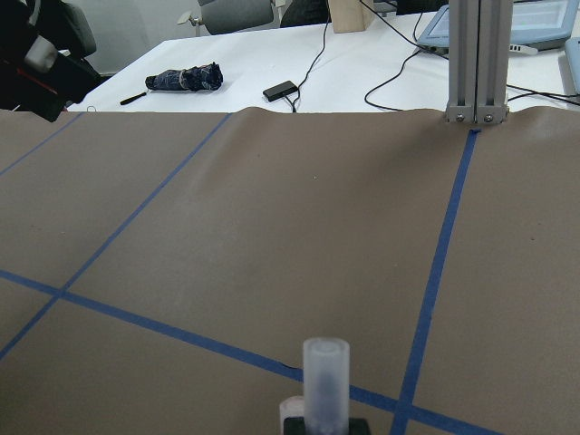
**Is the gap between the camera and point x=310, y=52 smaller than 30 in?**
no

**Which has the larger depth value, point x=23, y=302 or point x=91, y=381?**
point x=23, y=302

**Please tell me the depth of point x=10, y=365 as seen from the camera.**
16.8 in

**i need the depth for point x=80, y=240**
22.0 in

